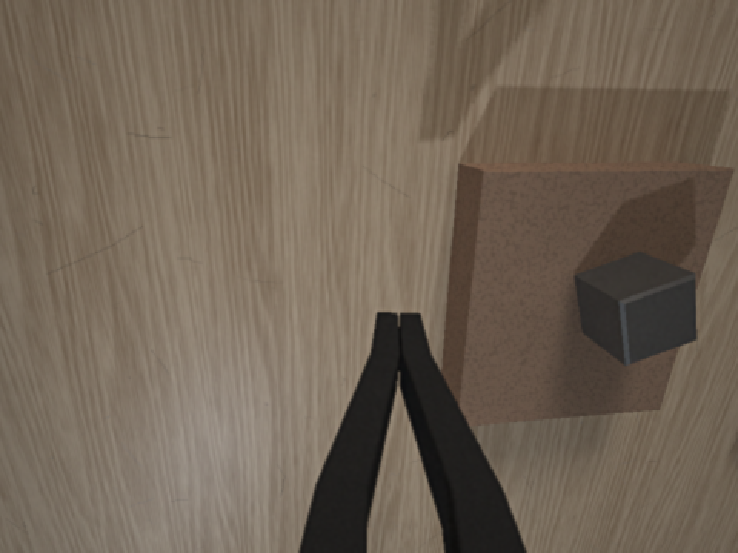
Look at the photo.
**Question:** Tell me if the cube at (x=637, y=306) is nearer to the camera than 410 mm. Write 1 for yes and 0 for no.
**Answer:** 1

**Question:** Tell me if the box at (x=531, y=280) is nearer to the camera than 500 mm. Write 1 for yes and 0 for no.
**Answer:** 1

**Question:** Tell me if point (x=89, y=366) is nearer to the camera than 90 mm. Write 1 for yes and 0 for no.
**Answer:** 0

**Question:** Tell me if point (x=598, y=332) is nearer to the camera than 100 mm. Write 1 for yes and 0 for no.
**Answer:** 0

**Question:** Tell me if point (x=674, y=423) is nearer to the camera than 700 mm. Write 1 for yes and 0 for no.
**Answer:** 1

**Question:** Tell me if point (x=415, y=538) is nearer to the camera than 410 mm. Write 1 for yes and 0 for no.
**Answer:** 1

